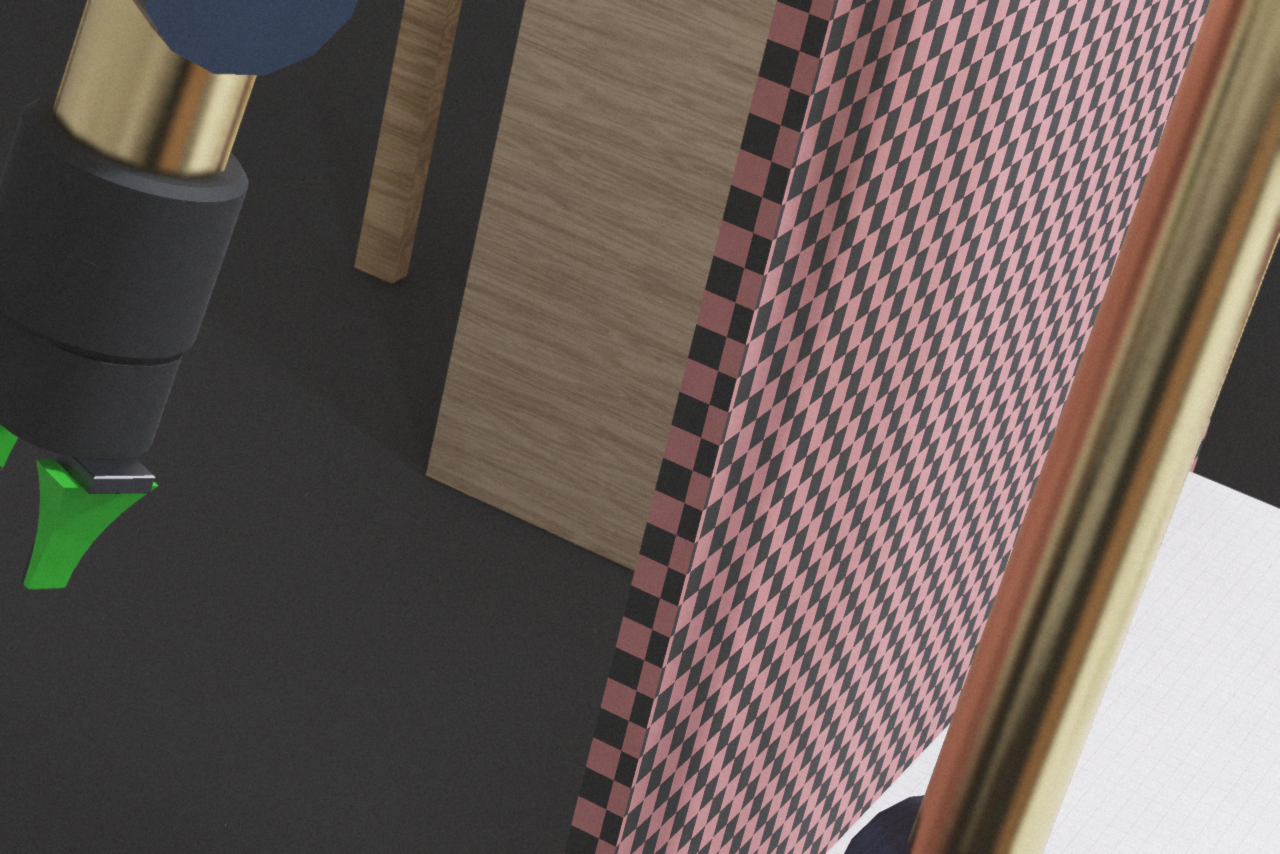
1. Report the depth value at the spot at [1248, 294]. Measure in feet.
About 4ft
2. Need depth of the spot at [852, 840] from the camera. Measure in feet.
About 4ft
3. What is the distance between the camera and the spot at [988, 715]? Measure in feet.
About 4ft
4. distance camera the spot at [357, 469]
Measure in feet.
About 10ft
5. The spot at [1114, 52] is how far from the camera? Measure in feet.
About 5ft
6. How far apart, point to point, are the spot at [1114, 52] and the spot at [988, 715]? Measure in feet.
About 1ft
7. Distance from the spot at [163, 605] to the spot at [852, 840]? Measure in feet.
About 5ft
